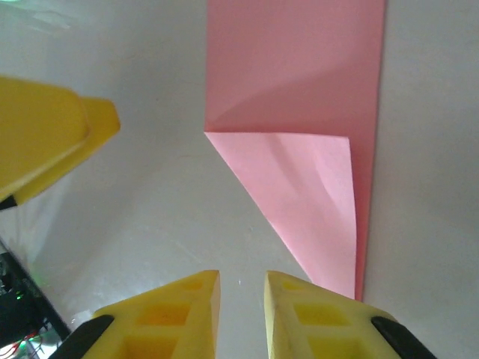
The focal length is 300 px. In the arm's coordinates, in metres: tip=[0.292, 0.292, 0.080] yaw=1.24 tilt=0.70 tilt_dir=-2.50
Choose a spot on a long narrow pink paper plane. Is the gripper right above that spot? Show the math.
Long narrow pink paper plane: pixel (293, 69)
Going straight down, the gripper lands at: (316, 236)
Offset right in the image ≈ -0.014 m
Offset up in the image ≈ 0.083 m
Image right, in the arm's axes = (cos(yaw), sin(yaw)) = (cos(1.24), sin(1.24)) = (0.325, 0.946)
Image up, in the arm's axes = (-sin(yaw), cos(yaw)) = (-0.946, 0.325)
Move = offset right × image right + offset up × image up = -0.014 × (0.325, 0.946) + 0.083 × (-0.946, 0.325) = (-0.083, 0.014) m
New position = tip + move = (0.292, 0.292) + (-0.083, 0.014) = (0.209, 0.306) m
Length of the move = √((-0.083)² + 0.014²) = 0.084 m
Lined up (within 0.02 m)? 0.084 ≥ 0.02, so no
